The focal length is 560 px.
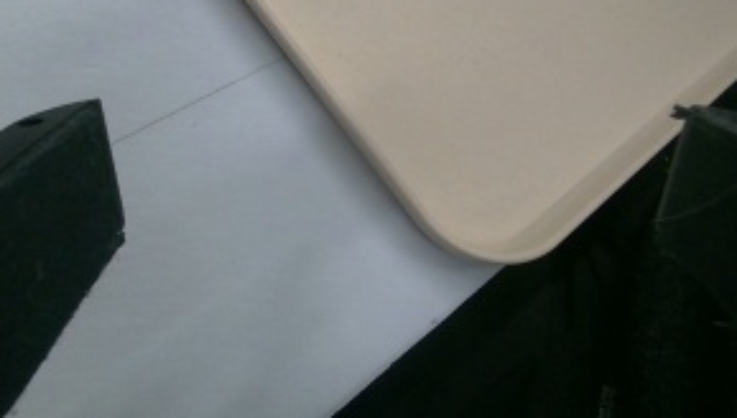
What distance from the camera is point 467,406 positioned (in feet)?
0.825

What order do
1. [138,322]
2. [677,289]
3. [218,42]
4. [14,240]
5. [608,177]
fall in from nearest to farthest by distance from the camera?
1. [14,240]
2. [138,322]
3. [218,42]
4. [608,177]
5. [677,289]

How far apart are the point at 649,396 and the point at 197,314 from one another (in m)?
0.194

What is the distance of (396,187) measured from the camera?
7.38 inches

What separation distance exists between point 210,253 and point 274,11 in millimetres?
90

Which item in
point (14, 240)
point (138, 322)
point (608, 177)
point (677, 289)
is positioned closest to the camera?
point (14, 240)

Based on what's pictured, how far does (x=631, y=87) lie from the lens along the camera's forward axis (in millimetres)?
240

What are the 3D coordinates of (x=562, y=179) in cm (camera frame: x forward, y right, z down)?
(21.4, 7.4, -1.2)

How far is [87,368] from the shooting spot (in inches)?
5.89

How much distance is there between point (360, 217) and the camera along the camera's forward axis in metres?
0.188

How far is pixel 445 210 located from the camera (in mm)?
194

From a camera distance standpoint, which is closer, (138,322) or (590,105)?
(138,322)

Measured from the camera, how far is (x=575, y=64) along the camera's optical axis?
0.236 metres

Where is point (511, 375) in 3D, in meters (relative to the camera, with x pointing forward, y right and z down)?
(0.256, 0.064, 0.075)

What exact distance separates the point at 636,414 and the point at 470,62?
6.55 inches

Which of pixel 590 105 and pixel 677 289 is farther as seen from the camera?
pixel 677 289

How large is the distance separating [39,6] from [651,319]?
27.5 cm

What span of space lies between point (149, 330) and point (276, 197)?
55 mm

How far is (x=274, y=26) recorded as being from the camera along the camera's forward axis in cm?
19.4

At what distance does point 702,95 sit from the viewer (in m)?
0.245

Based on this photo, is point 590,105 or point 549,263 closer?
point 590,105

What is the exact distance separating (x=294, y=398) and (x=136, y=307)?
0.053m

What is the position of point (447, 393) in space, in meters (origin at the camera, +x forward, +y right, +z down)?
(0.250, 0.035, 0.081)
